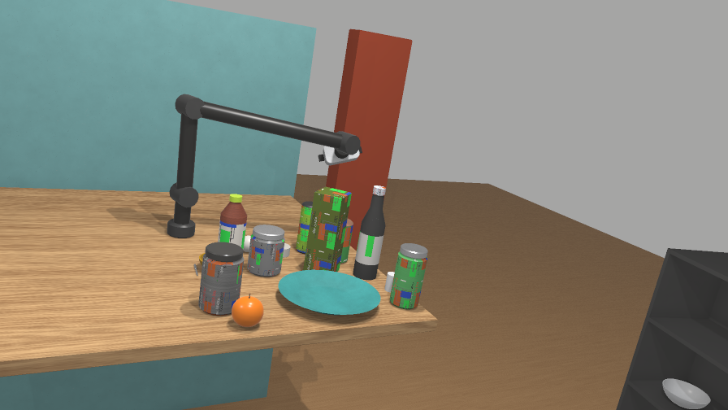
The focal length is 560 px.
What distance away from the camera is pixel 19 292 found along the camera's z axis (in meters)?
1.06

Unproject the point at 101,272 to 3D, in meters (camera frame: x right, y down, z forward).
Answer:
(-0.559, 0.143, 1.200)

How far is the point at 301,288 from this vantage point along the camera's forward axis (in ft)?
4.17

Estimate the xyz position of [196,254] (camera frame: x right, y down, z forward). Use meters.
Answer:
(-0.410, 0.120, 1.378)

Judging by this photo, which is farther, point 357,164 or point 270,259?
point 357,164

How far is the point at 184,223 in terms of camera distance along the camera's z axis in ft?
4.80

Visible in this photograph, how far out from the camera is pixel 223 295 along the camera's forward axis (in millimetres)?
1085

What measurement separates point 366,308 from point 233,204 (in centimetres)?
41.8

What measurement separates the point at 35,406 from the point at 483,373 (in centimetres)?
187.2

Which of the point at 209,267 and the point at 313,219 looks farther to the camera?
the point at 313,219

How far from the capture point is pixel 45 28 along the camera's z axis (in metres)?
1.55

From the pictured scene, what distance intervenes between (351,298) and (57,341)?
584 millimetres

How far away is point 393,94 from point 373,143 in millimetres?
239

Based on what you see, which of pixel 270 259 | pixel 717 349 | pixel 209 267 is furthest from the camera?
pixel 717 349

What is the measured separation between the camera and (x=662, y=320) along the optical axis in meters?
2.19

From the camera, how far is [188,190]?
1435mm

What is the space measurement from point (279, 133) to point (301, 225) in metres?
0.25

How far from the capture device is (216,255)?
1065mm

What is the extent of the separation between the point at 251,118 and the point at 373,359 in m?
1.60

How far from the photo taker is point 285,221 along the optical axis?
5.712 feet

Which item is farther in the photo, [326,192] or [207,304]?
[326,192]

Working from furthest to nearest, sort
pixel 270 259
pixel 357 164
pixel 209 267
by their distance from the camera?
pixel 357 164, pixel 270 259, pixel 209 267

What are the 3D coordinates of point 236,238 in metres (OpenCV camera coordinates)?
(-0.307, 0.081, 1.362)
